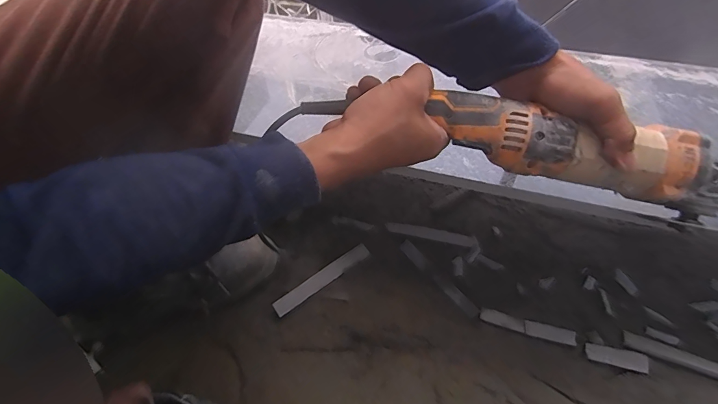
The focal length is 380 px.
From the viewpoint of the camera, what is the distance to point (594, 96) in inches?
12.54

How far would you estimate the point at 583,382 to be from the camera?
49.1 centimetres

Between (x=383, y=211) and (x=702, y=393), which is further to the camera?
(x=383, y=211)

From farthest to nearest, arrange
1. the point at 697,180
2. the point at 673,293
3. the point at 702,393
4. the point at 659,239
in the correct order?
the point at 659,239 > the point at 673,293 > the point at 702,393 > the point at 697,180

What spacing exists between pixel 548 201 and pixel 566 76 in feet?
0.56

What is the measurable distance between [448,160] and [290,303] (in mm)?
313

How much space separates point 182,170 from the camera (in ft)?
0.86

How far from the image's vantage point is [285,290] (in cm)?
58.8

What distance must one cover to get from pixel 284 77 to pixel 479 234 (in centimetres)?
43.6

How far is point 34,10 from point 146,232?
0.793ft

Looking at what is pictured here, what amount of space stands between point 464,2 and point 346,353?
463mm

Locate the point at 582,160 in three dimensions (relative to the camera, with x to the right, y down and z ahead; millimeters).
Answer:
(204, -38, 343)

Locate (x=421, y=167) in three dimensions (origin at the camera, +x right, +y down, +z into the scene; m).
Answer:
(0.082, -0.045, 0.488)

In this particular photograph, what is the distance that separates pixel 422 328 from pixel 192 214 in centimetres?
41.3

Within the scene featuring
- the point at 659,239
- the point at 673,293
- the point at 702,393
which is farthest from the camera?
the point at 659,239

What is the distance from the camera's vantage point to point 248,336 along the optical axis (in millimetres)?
544

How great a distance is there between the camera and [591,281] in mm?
589

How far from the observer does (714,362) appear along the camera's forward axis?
509mm

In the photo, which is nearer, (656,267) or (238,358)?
(238,358)

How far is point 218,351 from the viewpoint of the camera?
1.730ft

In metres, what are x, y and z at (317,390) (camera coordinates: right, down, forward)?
(-0.056, 0.257, 0.512)

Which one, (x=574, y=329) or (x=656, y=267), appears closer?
(x=574, y=329)

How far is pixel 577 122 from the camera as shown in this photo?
1.113 feet
